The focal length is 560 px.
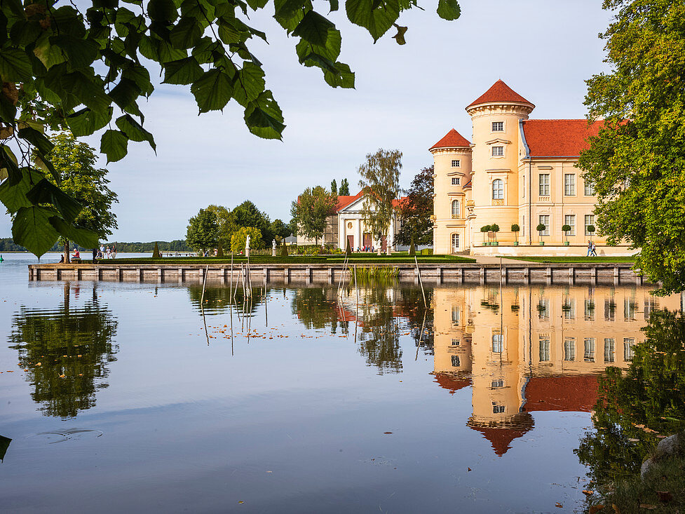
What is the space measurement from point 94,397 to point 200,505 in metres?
5.15

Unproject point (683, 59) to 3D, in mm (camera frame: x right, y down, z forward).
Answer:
(10240, -5928, 16937)

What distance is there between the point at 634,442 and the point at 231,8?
731cm

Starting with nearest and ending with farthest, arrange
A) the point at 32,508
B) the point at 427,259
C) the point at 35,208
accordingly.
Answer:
the point at 35,208 → the point at 32,508 → the point at 427,259

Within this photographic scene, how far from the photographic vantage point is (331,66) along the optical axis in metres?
2.11

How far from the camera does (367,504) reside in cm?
582

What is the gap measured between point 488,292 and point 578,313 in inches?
413

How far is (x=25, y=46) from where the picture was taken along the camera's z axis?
6.65 feet

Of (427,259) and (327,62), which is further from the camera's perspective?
(427,259)

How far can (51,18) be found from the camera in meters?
1.95

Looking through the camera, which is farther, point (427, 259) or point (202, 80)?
point (427, 259)

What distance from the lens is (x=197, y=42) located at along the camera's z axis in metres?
2.13

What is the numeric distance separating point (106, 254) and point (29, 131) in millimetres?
68501

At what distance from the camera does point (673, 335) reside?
15.8 meters

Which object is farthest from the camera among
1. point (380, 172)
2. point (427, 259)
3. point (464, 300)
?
point (380, 172)

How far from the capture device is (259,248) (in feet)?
253

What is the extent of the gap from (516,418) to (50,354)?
36.4ft

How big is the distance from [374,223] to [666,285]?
42848 millimetres

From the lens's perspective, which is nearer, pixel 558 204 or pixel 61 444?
pixel 61 444

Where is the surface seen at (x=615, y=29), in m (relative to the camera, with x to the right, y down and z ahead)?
(10.02, -8.37, 20.73)

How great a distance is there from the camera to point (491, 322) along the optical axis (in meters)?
19.5

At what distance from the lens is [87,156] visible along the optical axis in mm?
47750

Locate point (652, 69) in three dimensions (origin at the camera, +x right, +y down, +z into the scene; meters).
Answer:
(9.61, -5.83, 17.51)
